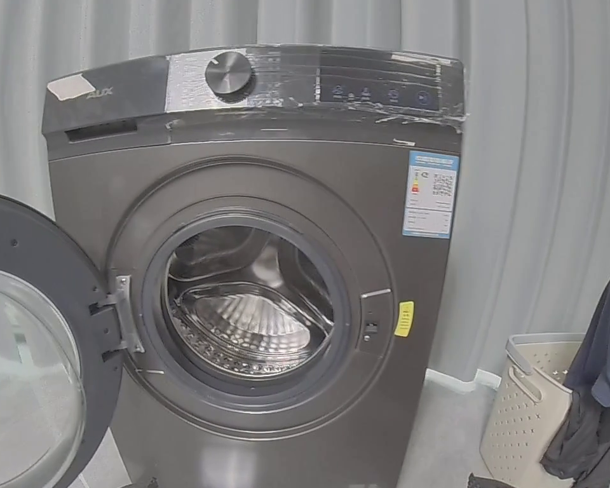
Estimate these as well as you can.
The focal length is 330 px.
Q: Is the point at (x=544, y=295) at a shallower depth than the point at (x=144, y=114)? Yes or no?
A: no
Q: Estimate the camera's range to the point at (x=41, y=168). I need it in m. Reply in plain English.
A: Around 0.903 meters.
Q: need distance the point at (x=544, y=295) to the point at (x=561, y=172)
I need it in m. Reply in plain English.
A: It comes to 0.445 meters.
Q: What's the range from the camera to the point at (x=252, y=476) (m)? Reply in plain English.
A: 0.529 meters.
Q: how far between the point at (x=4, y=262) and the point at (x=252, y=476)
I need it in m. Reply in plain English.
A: Estimated: 0.552 meters.
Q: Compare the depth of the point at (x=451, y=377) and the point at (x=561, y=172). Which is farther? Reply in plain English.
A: I think the point at (x=451, y=377).
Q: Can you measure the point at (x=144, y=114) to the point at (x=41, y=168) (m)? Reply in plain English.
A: It comes to 0.817 meters.
